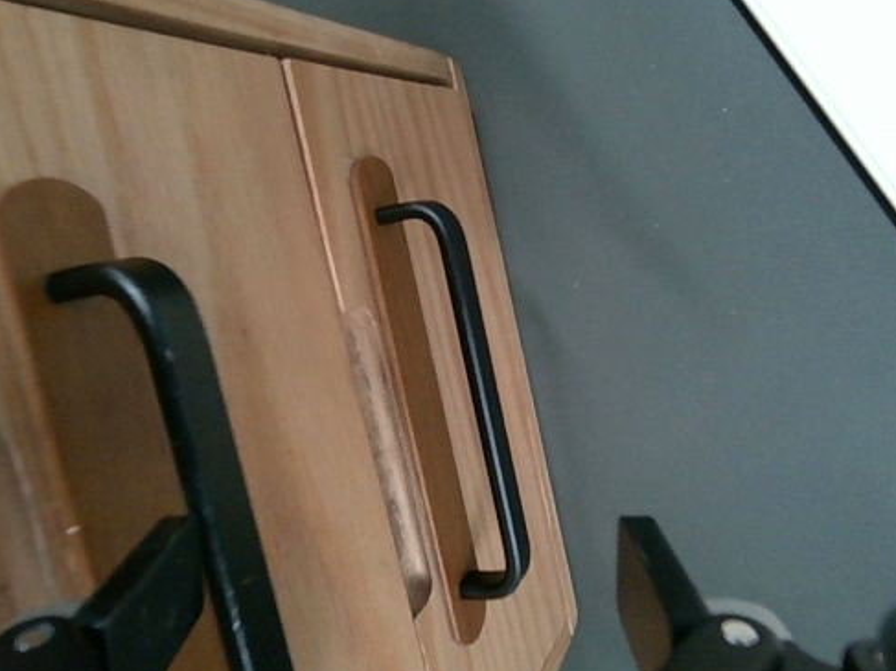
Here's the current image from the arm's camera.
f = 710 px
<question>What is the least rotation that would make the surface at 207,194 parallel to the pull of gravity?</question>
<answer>0°</answer>
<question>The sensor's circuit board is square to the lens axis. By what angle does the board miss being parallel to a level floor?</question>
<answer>28°</answer>
